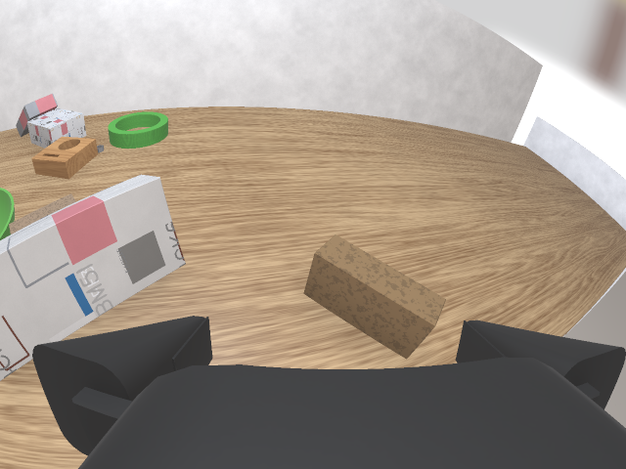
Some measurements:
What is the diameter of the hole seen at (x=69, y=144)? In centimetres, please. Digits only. 4
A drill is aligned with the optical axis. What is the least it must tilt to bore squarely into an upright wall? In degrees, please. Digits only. 39
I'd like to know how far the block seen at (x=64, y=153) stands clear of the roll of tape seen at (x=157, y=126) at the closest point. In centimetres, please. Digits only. 3
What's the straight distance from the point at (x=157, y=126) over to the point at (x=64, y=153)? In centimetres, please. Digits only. 15
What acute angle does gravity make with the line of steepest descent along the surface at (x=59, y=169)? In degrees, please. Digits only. 0
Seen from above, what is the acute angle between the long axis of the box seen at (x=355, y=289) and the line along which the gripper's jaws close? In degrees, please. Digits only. 33
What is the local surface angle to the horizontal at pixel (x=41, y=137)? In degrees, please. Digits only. 90
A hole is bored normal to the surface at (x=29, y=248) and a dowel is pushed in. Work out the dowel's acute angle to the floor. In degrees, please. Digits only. 21
